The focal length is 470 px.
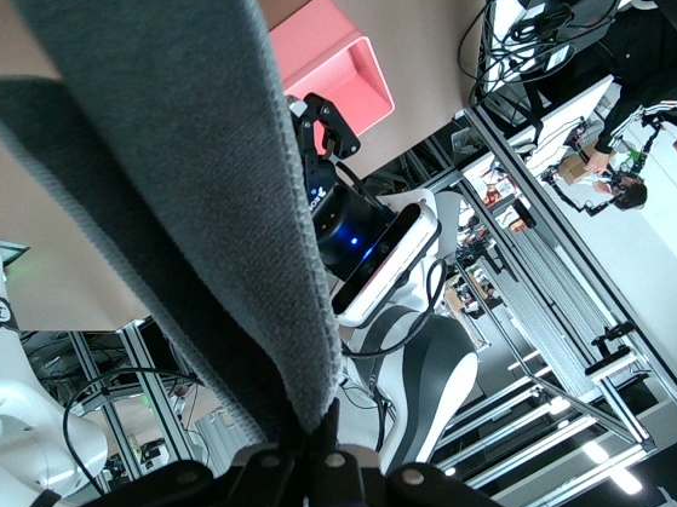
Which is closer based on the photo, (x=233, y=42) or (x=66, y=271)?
(x=233, y=42)

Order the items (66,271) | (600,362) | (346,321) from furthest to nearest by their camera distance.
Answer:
(600,362) > (66,271) > (346,321)

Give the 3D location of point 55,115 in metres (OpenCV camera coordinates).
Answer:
(-0.083, -0.041, 0.137)

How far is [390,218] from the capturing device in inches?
13.24

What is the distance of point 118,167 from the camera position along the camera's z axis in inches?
5.63

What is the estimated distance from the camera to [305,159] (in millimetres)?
261

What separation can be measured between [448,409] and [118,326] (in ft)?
4.031

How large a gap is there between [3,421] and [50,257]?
0.320 meters

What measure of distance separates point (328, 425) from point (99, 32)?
0.435 feet

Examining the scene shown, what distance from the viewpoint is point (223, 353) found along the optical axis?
15.1 centimetres

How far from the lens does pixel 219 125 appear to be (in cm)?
13.5

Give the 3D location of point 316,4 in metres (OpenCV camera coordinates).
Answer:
(-0.030, -0.345, 0.642)

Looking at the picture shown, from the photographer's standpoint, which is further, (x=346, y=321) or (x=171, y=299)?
(x=346, y=321)

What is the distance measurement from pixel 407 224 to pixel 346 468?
8.94 inches

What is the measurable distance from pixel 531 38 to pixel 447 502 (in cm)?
115.6

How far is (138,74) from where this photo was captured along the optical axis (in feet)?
0.442

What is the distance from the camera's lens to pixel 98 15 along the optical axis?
133mm

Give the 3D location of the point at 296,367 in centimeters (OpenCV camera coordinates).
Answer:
(-1.3, 3.4, 14.2)

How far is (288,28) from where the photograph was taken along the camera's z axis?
65.1cm

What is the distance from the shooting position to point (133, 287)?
0.473 ft

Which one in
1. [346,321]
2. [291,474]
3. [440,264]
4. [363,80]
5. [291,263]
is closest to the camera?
[291,474]

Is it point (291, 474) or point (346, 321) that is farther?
point (346, 321)

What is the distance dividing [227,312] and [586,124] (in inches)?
102.86
